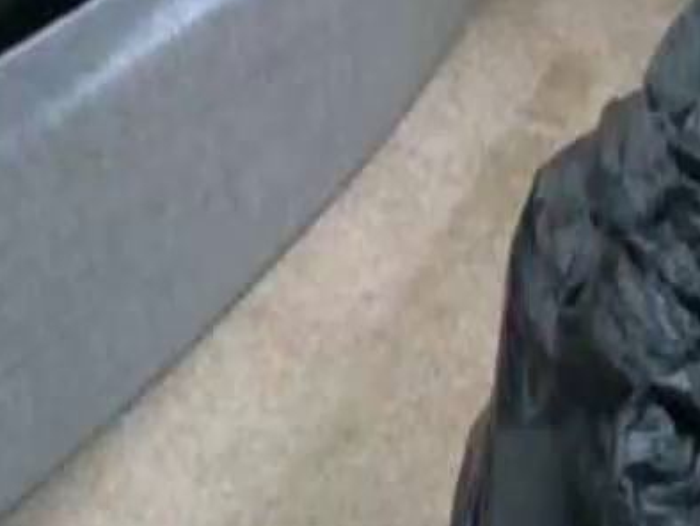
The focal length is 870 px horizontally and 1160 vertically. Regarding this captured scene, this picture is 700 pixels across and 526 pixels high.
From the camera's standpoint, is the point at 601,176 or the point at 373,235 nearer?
the point at 601,176

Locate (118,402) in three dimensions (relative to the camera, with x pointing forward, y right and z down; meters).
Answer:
(0.603, -0.146, 0.070)

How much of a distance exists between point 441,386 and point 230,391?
14.3 cm

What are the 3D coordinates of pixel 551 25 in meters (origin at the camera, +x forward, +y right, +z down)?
(0.828, 0.193, -0.169)

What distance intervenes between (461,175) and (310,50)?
15.5 cm

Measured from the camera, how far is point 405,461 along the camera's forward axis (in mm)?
566

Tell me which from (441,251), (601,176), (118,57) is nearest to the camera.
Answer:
(601,176)

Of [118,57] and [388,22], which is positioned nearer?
[118,57]

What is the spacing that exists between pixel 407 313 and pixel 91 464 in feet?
0.729

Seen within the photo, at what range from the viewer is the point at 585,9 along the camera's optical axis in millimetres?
840

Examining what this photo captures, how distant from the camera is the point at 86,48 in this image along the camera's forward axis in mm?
528

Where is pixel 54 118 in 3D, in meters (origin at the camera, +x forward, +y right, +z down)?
(0.509, -0.151, -0.055)

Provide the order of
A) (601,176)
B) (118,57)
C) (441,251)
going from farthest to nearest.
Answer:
1. (441,251)
2. (118,57)
3. (601,176)

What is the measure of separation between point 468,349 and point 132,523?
23.4 centimetres

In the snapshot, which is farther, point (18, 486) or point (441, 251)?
point (441, 251)

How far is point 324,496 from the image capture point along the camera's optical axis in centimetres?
55.7

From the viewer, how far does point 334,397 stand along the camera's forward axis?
60.1cm

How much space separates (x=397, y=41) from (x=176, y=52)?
216 millimetres

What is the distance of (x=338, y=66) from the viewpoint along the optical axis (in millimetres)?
658

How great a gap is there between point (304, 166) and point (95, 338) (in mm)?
176

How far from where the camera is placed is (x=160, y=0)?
554mm

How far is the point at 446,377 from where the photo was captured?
601 millimetres

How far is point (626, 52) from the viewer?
0.797m
